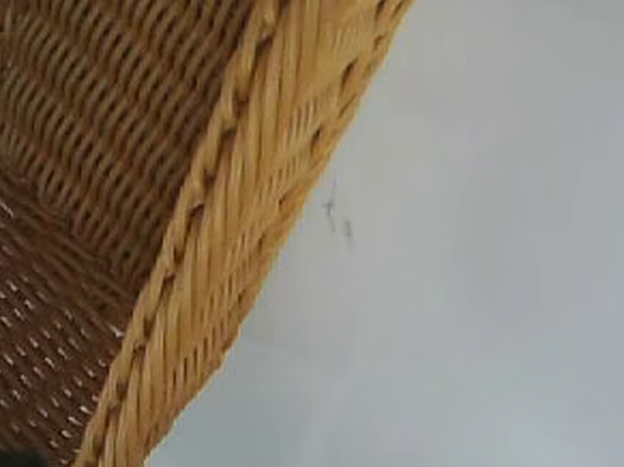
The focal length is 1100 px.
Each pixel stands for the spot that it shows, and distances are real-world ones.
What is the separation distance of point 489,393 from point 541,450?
0.071ft

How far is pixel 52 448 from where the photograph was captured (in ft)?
1.128

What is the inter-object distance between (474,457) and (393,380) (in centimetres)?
3.4

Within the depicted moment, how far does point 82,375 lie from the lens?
1.193ft

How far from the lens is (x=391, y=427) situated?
1.097 feet

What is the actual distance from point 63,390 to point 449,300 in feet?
0.442

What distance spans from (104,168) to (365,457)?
12.8 cm

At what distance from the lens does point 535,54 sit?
0.260 metres

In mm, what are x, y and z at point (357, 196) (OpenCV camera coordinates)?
(13, -10, 312)

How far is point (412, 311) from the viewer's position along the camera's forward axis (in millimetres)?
313

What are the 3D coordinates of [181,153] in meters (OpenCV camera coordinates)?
(-0.041, -0.025, 0.347)

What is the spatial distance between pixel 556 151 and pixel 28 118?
18.5 centimetres

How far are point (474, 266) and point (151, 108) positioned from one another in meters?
0.120

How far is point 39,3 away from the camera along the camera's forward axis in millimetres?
353

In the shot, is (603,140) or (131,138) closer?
(603,140)

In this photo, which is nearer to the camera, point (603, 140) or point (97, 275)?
point (603, 140)

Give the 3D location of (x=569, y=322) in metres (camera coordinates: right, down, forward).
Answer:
(0.067, 0.024, 0.279)

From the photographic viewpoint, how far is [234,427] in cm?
38.2

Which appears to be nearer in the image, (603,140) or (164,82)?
(603,140)

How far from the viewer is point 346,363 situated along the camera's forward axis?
337 millimetres

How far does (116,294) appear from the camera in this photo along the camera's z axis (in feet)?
1.242
